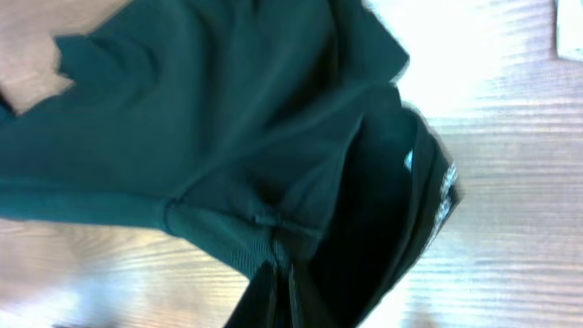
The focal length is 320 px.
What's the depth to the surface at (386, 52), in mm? 344 mm
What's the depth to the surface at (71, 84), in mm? 502 mm
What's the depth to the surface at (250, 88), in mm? 386 mm
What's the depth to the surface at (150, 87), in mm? 438 mm
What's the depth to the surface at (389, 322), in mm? 391 mm
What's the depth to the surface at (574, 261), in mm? 320 mm
